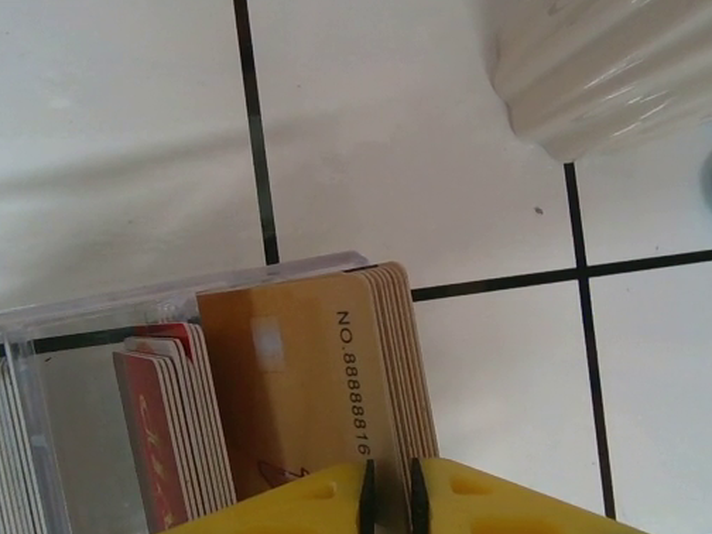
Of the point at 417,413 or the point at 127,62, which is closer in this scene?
the point at 417,413

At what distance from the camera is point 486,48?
17.9cm

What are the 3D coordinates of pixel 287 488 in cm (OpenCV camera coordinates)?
(-1.0, 3.1, 7.8)

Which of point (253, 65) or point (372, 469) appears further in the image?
point (253, 65)

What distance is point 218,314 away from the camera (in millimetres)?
128

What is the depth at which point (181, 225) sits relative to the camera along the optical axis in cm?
16.2

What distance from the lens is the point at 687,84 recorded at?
117 millimetres

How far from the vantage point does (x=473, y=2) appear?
0.179 m

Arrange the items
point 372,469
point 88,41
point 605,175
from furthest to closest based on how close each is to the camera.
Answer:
point 605,175 > point 88,41 > point 372,469

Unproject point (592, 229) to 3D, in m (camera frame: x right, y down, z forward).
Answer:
(0.079, -0.013, 0.183)

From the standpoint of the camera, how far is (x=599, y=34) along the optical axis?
12.5 centimetres

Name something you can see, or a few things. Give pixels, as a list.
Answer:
- clear plastic tray (31,343)
- tan card (291,393)

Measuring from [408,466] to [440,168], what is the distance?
0.111m

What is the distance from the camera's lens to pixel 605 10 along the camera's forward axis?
12.1cm

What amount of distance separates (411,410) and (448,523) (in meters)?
0.022

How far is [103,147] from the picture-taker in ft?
0.523

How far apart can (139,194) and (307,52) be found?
64 millimetres
